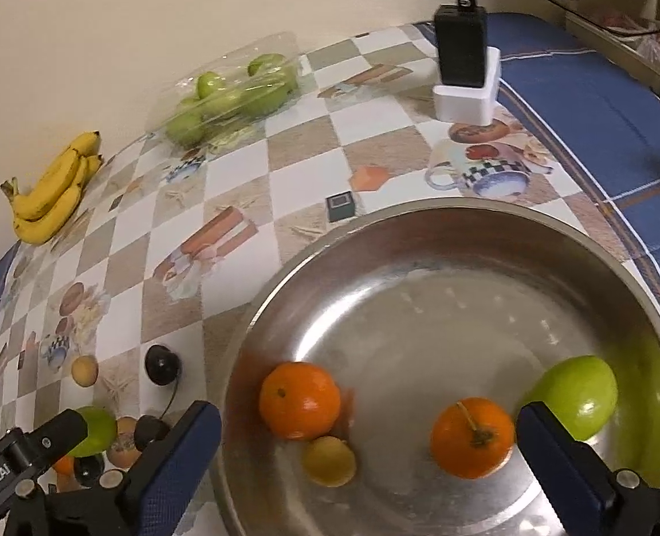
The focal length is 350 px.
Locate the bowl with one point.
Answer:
(626,277)

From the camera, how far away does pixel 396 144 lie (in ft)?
0.905

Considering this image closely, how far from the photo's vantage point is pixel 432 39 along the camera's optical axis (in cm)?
37.4

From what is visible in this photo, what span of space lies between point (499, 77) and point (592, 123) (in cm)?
10.7

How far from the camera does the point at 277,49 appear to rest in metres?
0.392

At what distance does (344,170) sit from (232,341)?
163 mm

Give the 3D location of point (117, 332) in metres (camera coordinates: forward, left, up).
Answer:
(0.268, 0.190, -0.052)

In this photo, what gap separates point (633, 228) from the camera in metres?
0.173

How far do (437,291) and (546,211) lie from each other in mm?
99

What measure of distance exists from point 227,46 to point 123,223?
11.14 inches

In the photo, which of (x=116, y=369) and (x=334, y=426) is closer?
(x=334, y=426)

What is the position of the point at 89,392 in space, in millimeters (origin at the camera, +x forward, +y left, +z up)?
(247, 221, -103)

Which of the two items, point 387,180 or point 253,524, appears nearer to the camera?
point 253,524

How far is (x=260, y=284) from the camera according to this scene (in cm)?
24.1

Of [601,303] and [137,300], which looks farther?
[137,300]

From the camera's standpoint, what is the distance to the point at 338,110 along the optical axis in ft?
1.079

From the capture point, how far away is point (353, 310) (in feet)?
0.668

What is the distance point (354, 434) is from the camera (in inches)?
6.63
